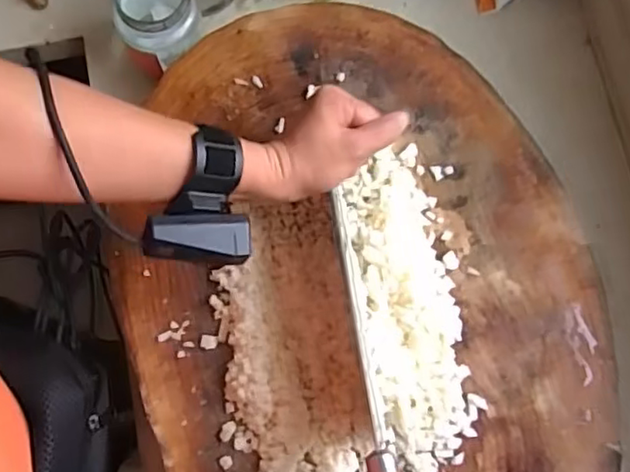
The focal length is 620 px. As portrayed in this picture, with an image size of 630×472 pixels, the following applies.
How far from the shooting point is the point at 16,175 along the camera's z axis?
1.134ft

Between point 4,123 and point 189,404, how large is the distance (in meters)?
0.270

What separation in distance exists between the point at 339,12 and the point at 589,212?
333 mm

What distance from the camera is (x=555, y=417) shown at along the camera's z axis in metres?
0.521

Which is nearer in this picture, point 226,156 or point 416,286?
point 226,156

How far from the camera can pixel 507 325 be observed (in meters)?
0.531

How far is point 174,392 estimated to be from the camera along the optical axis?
1.628 ft

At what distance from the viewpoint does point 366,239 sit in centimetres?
51.7

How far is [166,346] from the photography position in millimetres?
502

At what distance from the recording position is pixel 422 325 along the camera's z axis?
50.3cm

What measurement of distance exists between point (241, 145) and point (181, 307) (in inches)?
6.32

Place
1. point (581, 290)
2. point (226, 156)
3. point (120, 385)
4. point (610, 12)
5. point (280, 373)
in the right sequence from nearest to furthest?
point (226, 156) → point (280, 373) → point (581, 290) → point (610, 12) → point (120, 385)

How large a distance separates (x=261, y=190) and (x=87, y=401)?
219 millimetres

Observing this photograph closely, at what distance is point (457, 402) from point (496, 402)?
0.039 meters

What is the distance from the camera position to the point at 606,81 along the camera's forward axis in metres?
0.678

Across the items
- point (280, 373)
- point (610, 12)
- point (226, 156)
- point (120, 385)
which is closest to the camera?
point (226, 156)

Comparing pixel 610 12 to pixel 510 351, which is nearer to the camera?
pixel 510 351

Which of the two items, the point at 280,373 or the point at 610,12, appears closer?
the point at 280,373

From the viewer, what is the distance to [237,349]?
19.37 inches

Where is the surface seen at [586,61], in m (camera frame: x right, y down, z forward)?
(0.292, -0.189, 0.687)

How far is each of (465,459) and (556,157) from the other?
346 mm

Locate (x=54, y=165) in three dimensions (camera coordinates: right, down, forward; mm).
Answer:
(-151, -41, 350)

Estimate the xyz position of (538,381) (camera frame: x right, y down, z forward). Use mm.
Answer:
(182, 120, 523)
